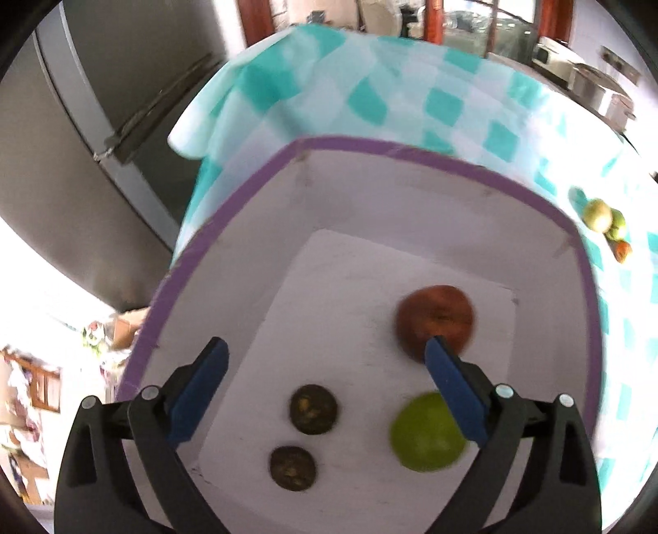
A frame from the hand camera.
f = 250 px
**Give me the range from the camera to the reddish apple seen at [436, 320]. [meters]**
0.162 meters

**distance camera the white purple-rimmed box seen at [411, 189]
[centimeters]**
18.7 centimeters

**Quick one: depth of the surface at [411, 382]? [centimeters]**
19.1 centimeters

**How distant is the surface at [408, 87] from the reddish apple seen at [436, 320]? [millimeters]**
342 millimeters

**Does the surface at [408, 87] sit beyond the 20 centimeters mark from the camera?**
yep

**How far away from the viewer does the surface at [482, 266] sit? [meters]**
0.216 meters

